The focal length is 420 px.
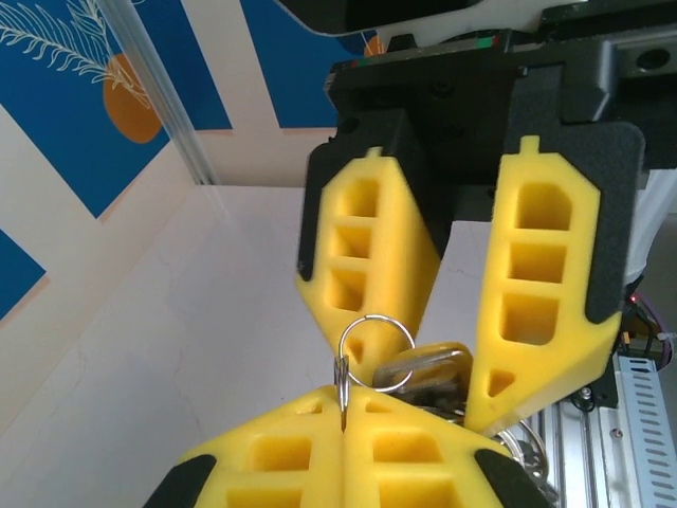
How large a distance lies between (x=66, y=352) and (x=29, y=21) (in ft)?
1.713

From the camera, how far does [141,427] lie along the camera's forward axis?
588 mm

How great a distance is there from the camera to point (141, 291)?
776mm

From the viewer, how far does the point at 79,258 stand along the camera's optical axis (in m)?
0.719

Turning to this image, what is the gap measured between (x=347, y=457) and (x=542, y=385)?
4.3 centimetres

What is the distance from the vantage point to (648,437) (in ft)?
1.512

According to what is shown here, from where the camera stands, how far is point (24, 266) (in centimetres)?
63.3

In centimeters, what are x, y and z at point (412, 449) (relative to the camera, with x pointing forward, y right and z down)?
(7.3, 1.3, 3.5)

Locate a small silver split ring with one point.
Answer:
(376, 347)

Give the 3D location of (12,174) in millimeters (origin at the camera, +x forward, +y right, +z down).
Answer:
(605, -481, -117)

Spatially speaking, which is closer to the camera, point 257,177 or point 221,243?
point 221,243

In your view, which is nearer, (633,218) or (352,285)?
(633,218)

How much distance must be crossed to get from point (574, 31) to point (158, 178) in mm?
898

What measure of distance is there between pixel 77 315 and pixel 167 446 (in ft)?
1.033

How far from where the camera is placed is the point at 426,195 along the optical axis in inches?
5.15

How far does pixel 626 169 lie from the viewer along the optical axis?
0.266 ft

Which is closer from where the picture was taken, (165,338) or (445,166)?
(445,166)

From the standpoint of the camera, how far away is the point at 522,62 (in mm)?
96
